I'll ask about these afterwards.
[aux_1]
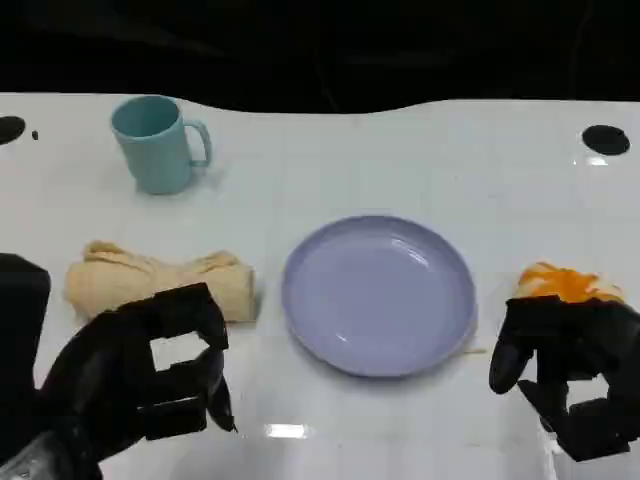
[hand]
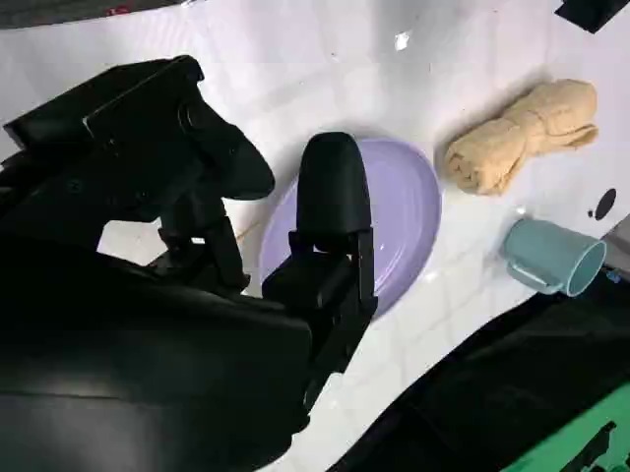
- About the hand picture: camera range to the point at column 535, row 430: 25.9 in
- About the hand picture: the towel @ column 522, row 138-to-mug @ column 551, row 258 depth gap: 3.6 in
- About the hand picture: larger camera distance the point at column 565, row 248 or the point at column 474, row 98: the point at column 565, row 248
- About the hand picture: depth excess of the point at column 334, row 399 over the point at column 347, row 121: 5.2 in
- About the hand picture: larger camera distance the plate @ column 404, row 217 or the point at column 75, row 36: the plate @ column 404, row 217
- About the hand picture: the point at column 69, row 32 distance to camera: 8.1 in
